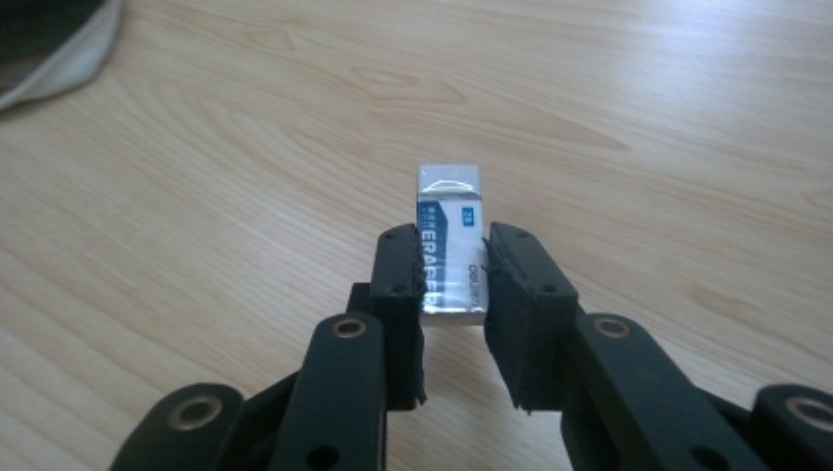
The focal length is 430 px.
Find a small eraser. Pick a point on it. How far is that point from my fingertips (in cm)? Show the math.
Where the fingertips would meet: pixel (449, 259), depth ≈ 11.2 cm
Small eraser: pixel (450, 210), depth ≈ 9.6 cm
Forward = object depth - fingertip depth = 9.6 - 11.2 = -1.6 cm
Right of the fingertips ≈ -0.1 cm
Down from the fingertips ≈ -1.2 cm
Total distance = sqrt(forward^2 + right^2 + down^2) = sqrt((-1.6)^2 + (-0.1)^2 + (-1.2)^2) = 2.0 cm
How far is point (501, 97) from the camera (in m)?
0.193
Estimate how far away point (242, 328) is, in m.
0.150
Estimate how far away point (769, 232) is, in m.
0.150
